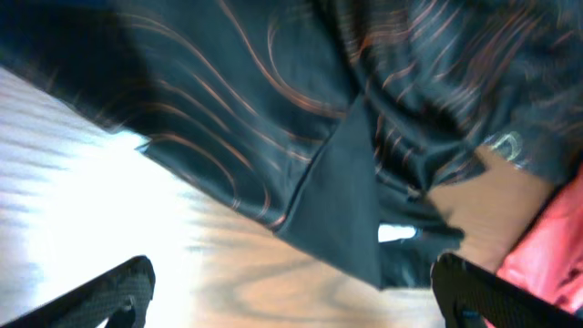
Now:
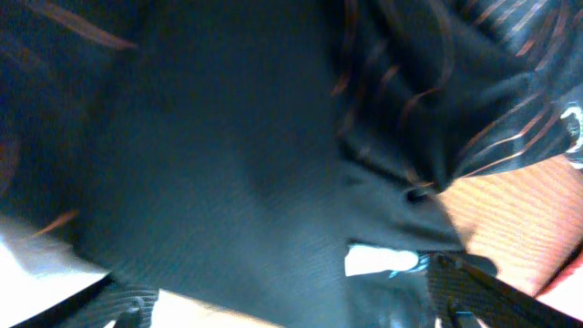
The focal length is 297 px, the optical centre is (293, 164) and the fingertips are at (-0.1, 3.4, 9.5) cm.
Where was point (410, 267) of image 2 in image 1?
[411, 236]
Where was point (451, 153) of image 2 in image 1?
[428, 177]
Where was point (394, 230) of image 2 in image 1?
[403, 215]
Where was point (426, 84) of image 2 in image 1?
[413, 144]
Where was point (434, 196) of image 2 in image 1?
[422, 197]
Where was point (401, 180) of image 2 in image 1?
[405, 191]
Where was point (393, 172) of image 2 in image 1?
[401, 187]
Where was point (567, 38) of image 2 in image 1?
[489, 114]
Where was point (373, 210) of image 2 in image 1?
[392, 205]
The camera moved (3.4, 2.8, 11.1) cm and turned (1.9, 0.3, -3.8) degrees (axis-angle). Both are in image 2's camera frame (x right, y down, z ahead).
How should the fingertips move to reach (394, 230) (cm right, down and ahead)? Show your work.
Same point in image 1: (403, 215)
Lens distortion: small
With the camera's turn undone = (403, 215) rotated by (-1.9, -0.3, 3.8) degrees = (398, 232)
Disparity in x = 398 − 394 = 4 px, too small to triangulate
Depth by eye ≈ 14.4 cm
Right of the camera = (x − centre x) × depth ÷ focal length = (394 − 293) × 14.4 ÷ 297 = 4.9 cm
Down from the camera = (y − centre y) × depth ÷ focal length = (230 − 164) × 14.4 ÷ 297 = 3.2 cm
From the fingertips = (right, down, depth) − fingertips = (4.9, 3.2, 14.4) − (-0.1, 3.4, 9.5) = (5.0, -0.2, 4.9) cm
Between the fingers? no
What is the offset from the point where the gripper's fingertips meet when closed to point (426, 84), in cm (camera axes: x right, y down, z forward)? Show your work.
Same point in image 1: (413, 144)
Lens distortion: small
With the camera's turn undone = (413, 144) rotated by (-1.9, -0.3, 3.8) degrees = (412, 162)
Disparity in y = 162 − 84 = 78 px
Pixels from centre = 162 − 164 = -2 px
Depth = (focal length × move down − pixels from centre × move ahead) ÷ disparity = (297 × 2.8 − (-2) × 11.1) ÷ 78 = (831.6 − (-22.2)) ÷ 78 = 853.8 ÷ 78 = 10.9 cm
Right of the camera = (x − centre x) × depth ÷ focal length = (426 − 293) × 10.9 ÷ 297 = 4.9 cm
Down from the camera = (y − centre y) × depth ÷ focal length = (84 − 164) × 10.9 ÷ 297 = -2.9 cm
From the fingertips = (right, down, depth) − fingertips = (4.9, -2.9, 10.9) − (-0.1, 3.4, 9.5) = (5.0, -6.3, 1.4) cm
Between the fingers? no
